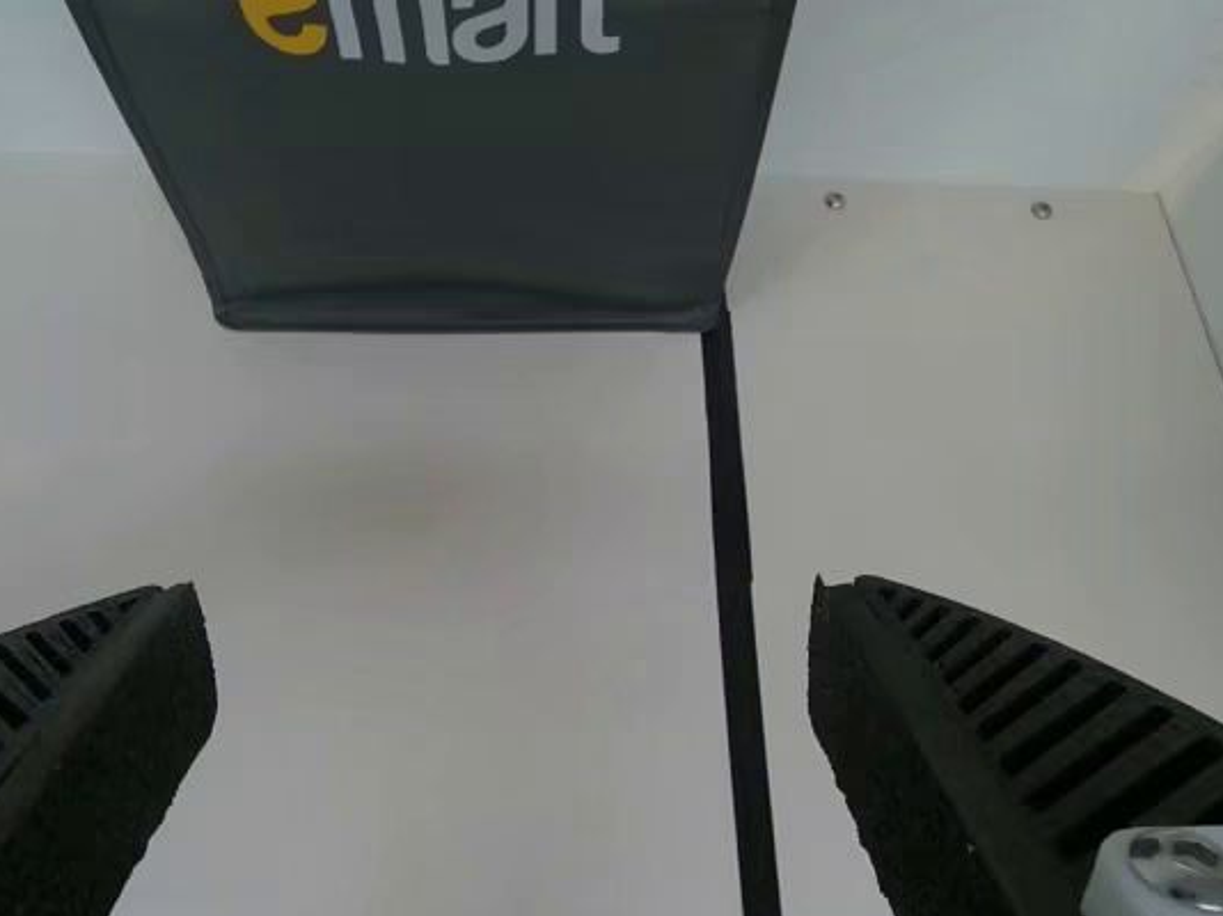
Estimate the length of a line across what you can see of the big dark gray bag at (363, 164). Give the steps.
Real size ≈ 28.6 cm
Edge pixels: (152, 164), (754, 164)
Size in the image = 754 − 152 = 602 px
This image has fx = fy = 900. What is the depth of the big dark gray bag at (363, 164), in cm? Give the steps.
Distance = focal length × real size / size in the image = 900 × 28.6 / 602 = 42.8 cm
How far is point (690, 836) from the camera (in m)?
0.417
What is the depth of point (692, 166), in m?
0.430
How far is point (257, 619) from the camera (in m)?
0.451
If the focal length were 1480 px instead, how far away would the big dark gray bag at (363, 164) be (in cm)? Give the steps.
Distance = focal length × real size / size in the image = 1480 × 28.6 / 602 = 70.3 cm
